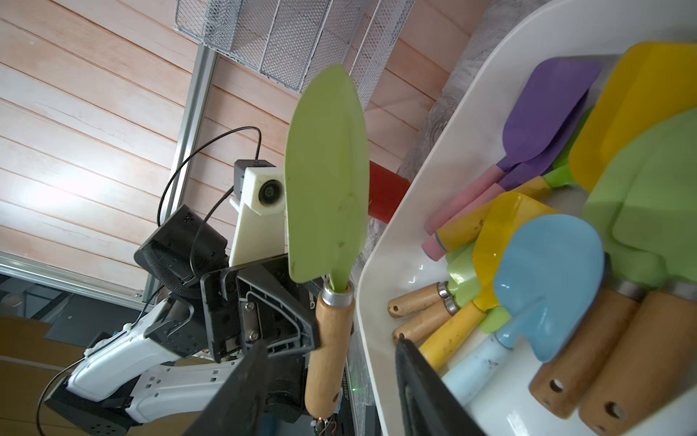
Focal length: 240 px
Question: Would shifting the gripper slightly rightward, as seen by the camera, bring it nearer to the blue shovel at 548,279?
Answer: Yes.

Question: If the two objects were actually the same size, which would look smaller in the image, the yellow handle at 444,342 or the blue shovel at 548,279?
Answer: The yellow handle.

